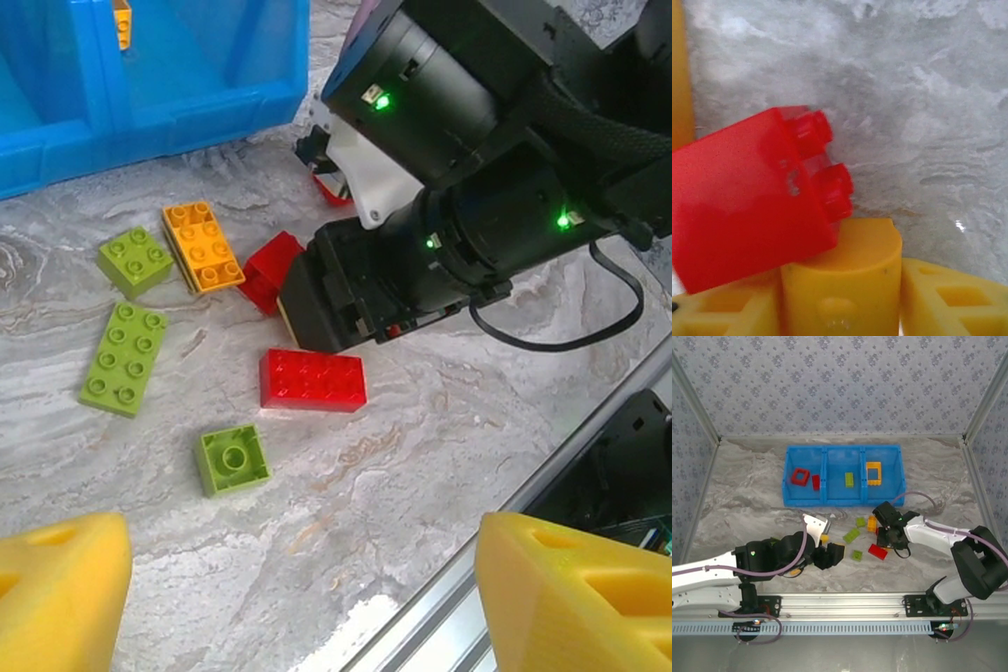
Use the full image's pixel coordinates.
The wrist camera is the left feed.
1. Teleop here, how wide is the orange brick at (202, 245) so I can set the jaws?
3.4 centimetres
